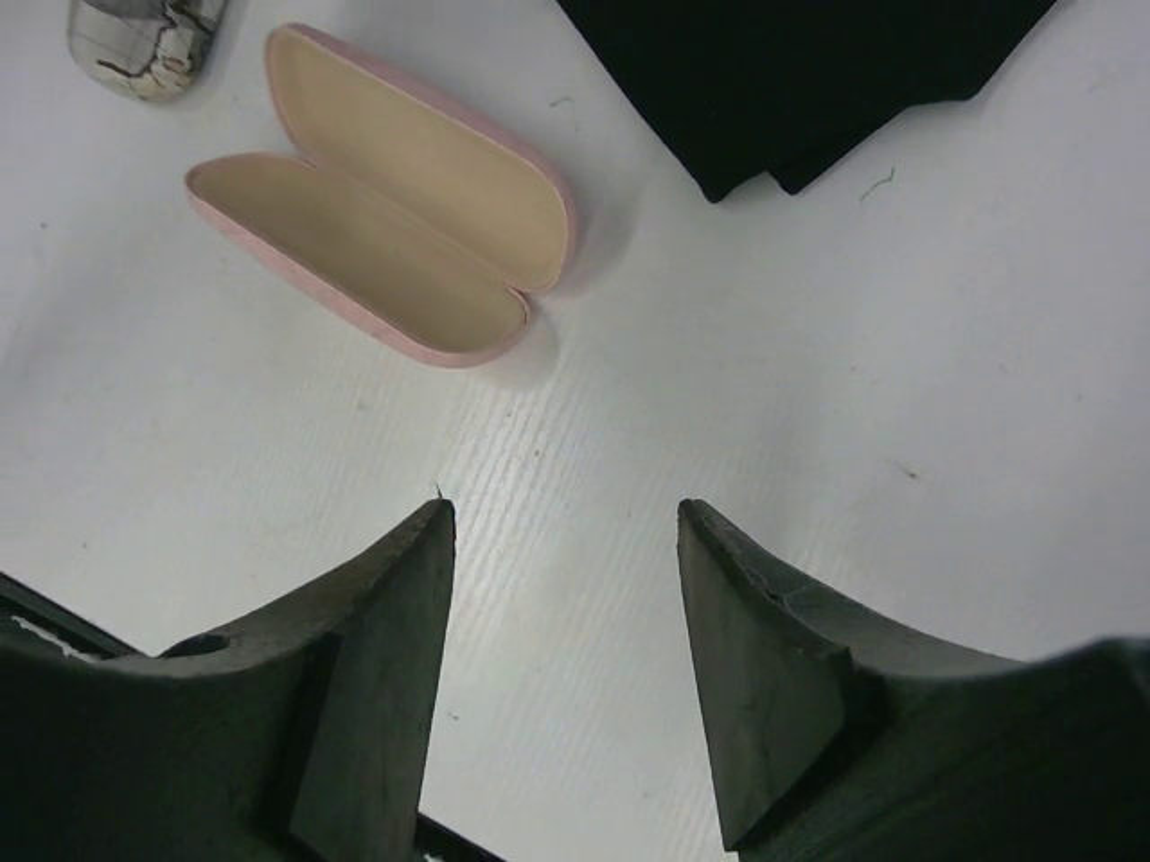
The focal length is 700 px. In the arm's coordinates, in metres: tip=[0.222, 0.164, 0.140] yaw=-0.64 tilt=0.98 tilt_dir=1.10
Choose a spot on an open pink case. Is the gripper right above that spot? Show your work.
Open pink case: at (378, 198)
Where the gripper would land: (650, 500)
Error right in the picture ~ -0.121 m
Error up in the picture ~ 0.134 m
Picture right, in the arm's axes = (cos(yaw), sin(yaw)) = (cos(-0.64), sin(-0.64)) = (0.802, -0.597)
Picture up, in the arm's axes = (-sin(yaw), cos(yaw)) = (0.597, 0.802)
Move = error right * picture right + error up * picture up = -0.121 * (0.802, -0.597) + 0.134 * (0.597, 0.802) = (-0.017, 0.180) m
Goal = tip + move = (0.222, 0.164) + (-0.017, 0.180) = (0.205, 0.344) m
Length of the move = sqrt((-0.017)**2 + 0.180**2) = 0.181 m
Lined up (within 0.02 m)? 0.181 >= 0.02, so no
